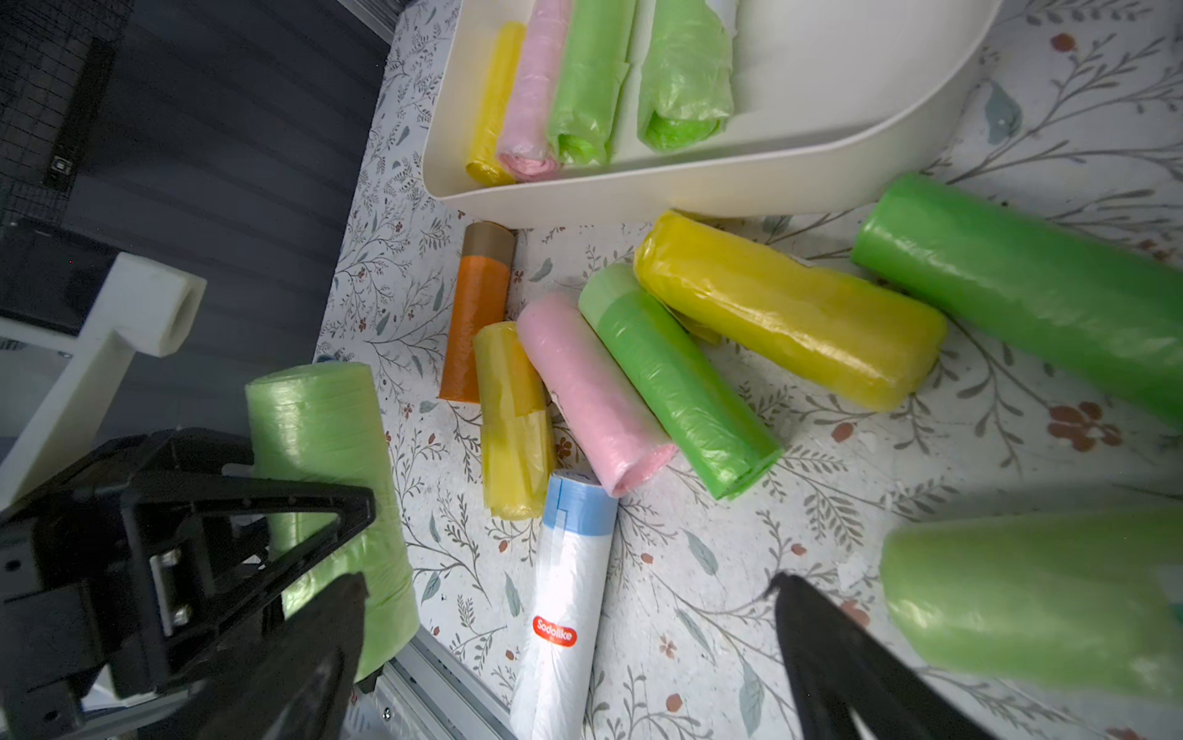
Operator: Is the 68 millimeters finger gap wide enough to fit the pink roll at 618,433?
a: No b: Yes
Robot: b
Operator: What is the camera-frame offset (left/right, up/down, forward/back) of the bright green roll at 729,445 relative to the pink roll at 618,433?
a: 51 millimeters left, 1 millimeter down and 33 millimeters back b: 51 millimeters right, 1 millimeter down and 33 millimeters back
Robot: b
